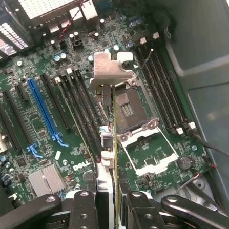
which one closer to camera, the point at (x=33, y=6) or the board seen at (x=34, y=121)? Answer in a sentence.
Measured from the camera, the closer of the point at (x=33, y=6) and the board seen at (x=34, y=121) is the point at (x=33, y=6).

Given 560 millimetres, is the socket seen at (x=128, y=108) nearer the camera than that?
Yes

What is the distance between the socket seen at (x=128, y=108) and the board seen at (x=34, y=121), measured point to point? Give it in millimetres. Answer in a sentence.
Measured in 3D, the distance from the socket seen at (x=128, y=108) to the board seen at (x=34, y=121) is 145 millimetres.

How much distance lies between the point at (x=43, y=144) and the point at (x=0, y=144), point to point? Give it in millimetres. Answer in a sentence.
In the real scene, the point at (x=43, y=144) and the point at (x=0, y=144) are separated by 61 millimetres, point to point.

